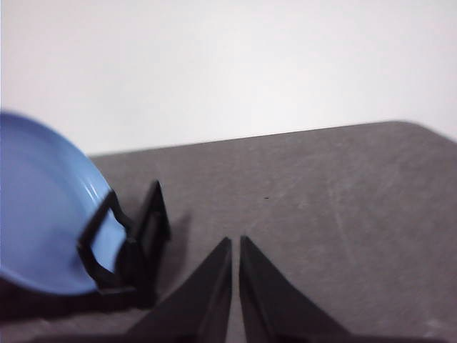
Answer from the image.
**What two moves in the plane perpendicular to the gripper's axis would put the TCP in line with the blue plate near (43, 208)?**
19.9 centimetres left; 8.6 centimetres down

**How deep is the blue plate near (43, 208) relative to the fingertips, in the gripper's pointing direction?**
approx. 19.6 centimetres

